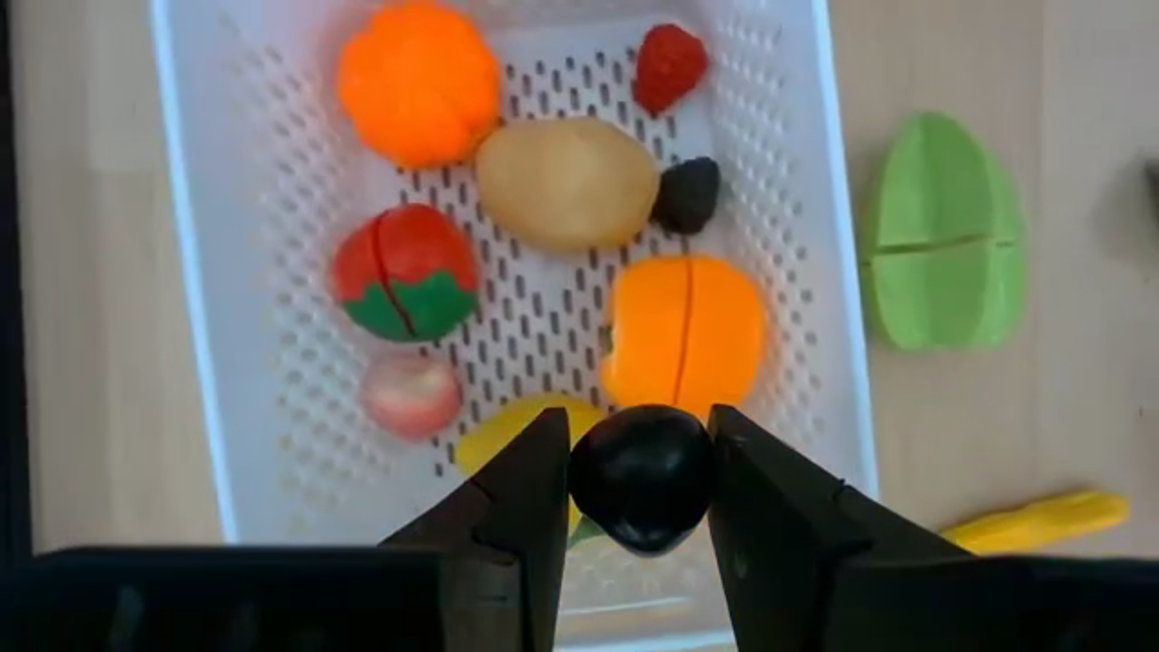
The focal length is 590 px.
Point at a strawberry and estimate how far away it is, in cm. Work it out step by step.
Pixel: (674, 55)
Endpoints: (634, 96), (693, 37)
Size in pixels = sqrt((693 - 634)^2 + (96 - 37)^2) = 83 px
True size: about 2.6 cm
Distance from the camera = focal length * true size / size in pixels = 590 * 2.6 / 83 = 18.5 cm
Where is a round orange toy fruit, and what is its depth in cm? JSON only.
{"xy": [421, 64], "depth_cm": 17.2}
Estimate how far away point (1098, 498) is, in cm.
20.2
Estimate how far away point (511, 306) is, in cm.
21.2
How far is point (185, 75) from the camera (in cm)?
13.6
